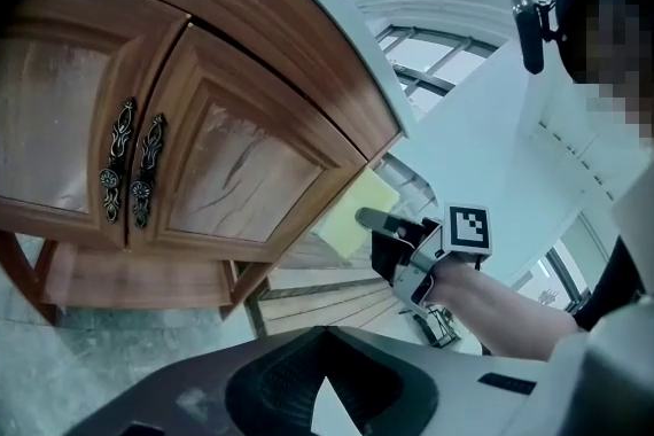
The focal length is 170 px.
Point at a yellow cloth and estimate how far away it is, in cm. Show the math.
Position in the image: (339, 230)
Endpoints: (330, 245), (385, 182)
Size in the image = √((385 − 330)² + (245 − 182)²) = 84 px
True size ≈ 13.9 cm
Depth = focal length × true size / size in the image = 170 × 13.9 / 84 = 28.1 cm
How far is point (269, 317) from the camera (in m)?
0.593
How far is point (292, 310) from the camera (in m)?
0.685
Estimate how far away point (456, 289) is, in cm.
18.5
